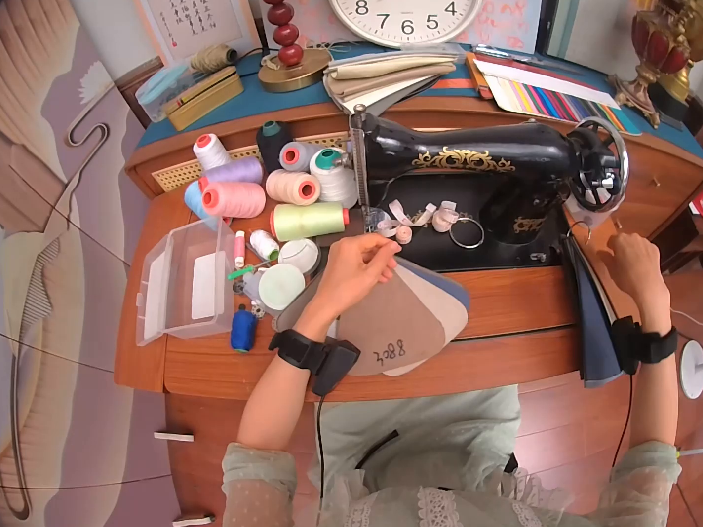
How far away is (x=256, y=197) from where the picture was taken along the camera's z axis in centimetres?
45.2

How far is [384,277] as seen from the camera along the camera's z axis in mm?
383

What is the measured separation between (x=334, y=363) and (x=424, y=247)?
259 mm

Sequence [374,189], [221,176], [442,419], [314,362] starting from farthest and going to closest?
[442,419] → [221,176] → [374,189] → [314,362]

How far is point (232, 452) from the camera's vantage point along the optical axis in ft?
0.898

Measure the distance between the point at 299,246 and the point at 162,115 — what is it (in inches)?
19.36

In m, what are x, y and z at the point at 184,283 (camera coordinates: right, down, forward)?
(-0.277, 0.029, 0.447)

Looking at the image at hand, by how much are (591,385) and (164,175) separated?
2.793ft

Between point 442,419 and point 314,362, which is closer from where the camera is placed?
point 314,362

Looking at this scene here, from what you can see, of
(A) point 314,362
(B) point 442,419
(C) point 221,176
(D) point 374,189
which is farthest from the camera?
(B) point 442,419

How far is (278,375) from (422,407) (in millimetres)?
385

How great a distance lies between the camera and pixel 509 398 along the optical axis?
52.0 cm

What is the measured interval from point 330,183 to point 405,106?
17.5 cm

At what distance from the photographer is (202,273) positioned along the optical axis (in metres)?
0.453

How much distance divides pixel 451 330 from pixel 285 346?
202 mm

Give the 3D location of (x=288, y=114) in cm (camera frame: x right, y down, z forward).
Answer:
(-10.8, -25.1, 45.9)

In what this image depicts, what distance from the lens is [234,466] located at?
25.4cm

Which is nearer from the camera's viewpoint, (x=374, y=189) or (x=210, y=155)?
(x=374, y=189)

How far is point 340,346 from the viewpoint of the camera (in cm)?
32.5

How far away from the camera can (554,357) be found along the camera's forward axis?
33.4 centimetres

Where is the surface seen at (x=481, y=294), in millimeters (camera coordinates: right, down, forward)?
(175, 41, 384)

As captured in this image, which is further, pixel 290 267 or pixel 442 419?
pixel 442 419

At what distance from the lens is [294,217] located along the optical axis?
0.416 meters
